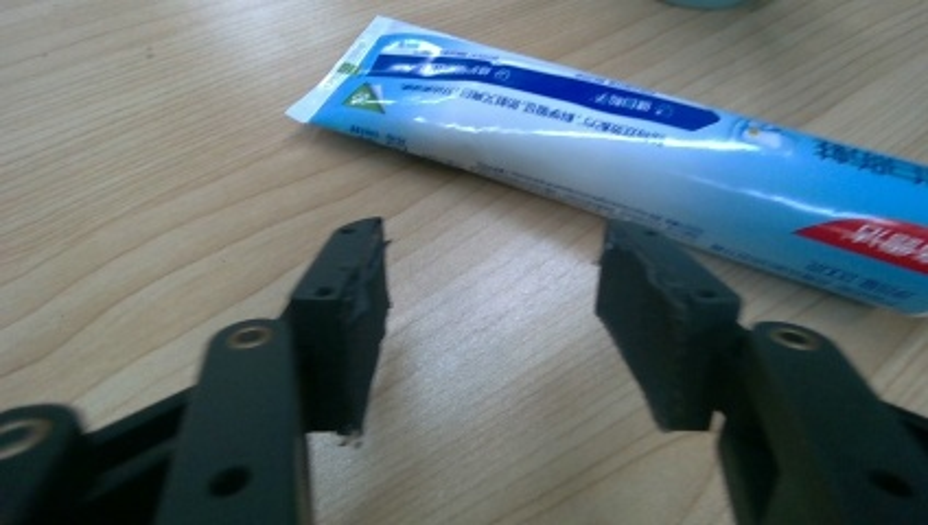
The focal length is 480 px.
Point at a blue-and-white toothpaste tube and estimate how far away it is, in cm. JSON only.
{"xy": [793, 202], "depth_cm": 11.8}
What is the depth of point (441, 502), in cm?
11.3
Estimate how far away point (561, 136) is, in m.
0.132
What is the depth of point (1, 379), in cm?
12.0
